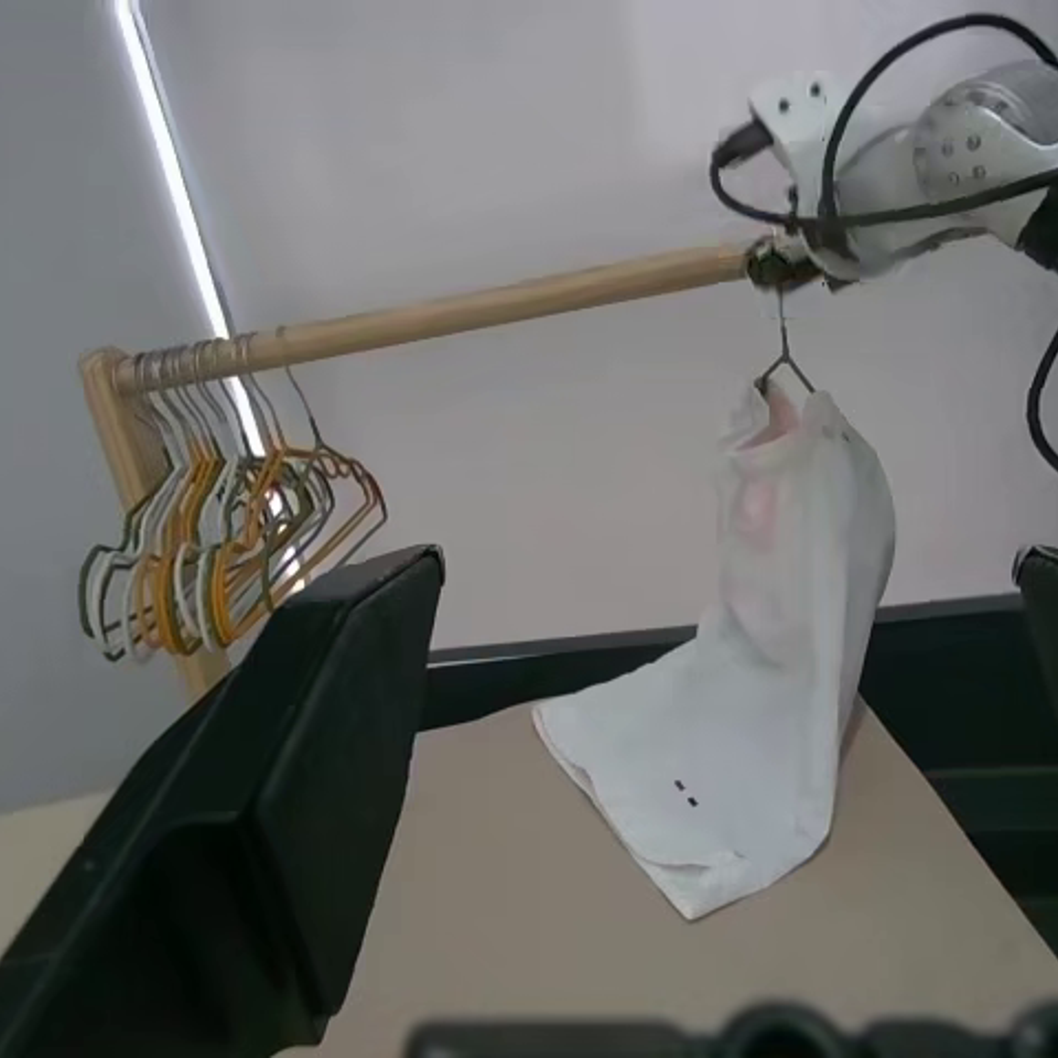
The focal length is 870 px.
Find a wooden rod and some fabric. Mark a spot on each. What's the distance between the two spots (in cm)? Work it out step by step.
Wooden rod: pixel (684, 270), depth ≈ 66.1 cm
Fabric: pixel (704, 754), depth ≈ 57.3 cm
Difference in the image plane ≈ 34.7 cm
Depth difference = 66.1 - 57.3 = 8.8 cm
Distance = √(difference in the image plane² + depth difference²) = √(34.7² + 8.8²) = 35.8 cm
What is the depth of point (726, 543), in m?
0.63
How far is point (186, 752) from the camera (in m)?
0.06
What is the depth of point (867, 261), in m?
0.42
